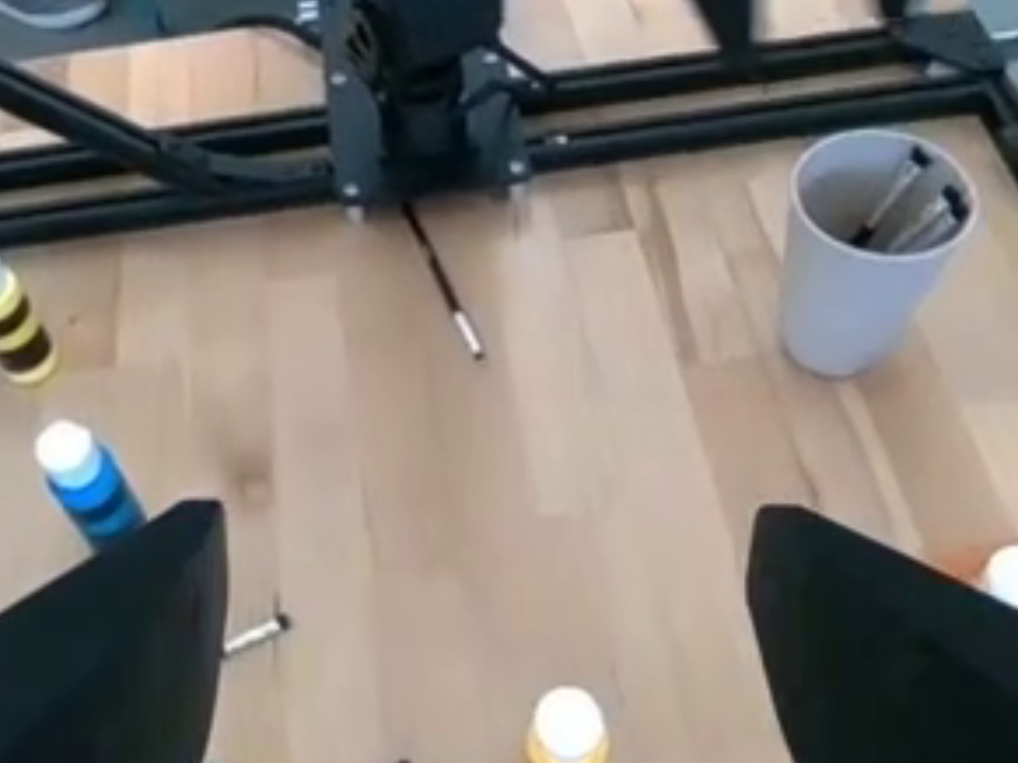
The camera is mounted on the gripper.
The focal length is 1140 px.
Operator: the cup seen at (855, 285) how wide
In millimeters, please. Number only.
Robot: 75
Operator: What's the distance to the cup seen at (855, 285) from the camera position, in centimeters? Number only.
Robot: 55.8
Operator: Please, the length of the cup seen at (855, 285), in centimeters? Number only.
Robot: 12.6
